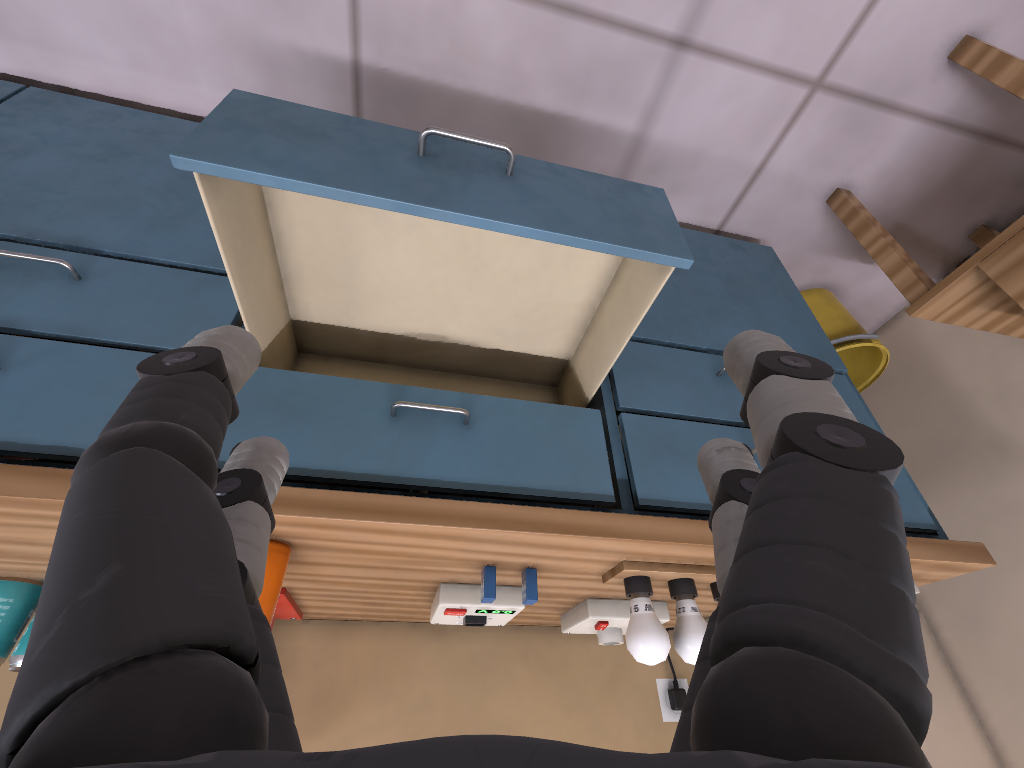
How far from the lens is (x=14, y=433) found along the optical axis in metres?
0.486

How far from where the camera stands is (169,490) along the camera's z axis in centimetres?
6.1

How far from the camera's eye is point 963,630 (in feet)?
3.891

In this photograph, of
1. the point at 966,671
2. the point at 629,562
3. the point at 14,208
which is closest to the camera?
the point at 629,562

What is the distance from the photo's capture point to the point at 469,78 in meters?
0.921

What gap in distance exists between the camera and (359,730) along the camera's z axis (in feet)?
2.746

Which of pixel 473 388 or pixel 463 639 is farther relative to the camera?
pixel 463 639

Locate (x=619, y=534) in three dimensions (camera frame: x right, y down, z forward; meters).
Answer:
(0.136, 0.190, 0.562)

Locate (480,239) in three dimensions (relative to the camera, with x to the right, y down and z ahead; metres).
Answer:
(-0.045, -0.206, 0.632)

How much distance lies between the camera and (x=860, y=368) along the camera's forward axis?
1.355 m

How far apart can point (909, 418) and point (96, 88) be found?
227.5cm

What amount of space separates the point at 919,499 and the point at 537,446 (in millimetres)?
661

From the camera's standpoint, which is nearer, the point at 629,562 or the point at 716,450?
the point at 716,450

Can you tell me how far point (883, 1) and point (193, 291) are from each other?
1.314 metres

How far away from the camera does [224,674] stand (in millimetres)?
42

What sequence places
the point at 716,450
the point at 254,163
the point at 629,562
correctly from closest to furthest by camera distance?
the point at 716,450 < the point at 254,163 < the point at 629,562

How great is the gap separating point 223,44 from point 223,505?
114.2cm

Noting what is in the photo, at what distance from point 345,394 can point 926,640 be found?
167.2cm

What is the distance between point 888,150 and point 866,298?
518mm

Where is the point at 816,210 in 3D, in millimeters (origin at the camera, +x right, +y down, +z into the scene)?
(801, -456, 1168)

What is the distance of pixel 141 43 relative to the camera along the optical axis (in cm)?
86.7

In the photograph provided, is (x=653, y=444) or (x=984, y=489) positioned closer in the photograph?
(x=653, y=444)

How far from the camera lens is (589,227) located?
48.3 cm
